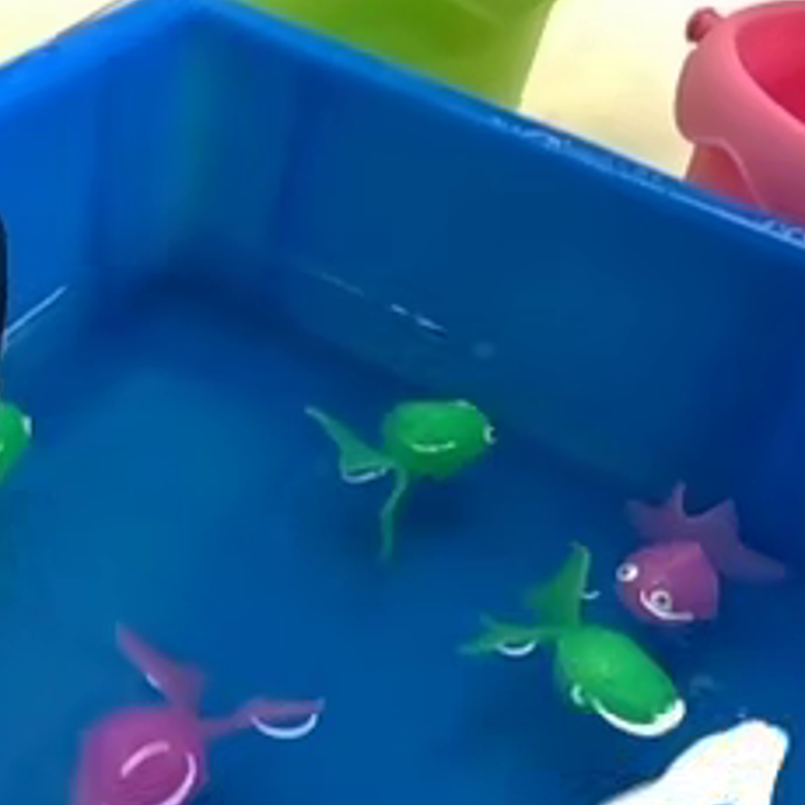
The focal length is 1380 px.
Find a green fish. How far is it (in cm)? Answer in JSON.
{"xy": [607, 670], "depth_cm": 23.7}
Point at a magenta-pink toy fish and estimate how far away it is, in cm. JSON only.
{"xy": [666, 582], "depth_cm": 25.8}
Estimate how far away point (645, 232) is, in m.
0.260
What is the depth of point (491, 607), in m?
0.252
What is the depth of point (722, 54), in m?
0.295
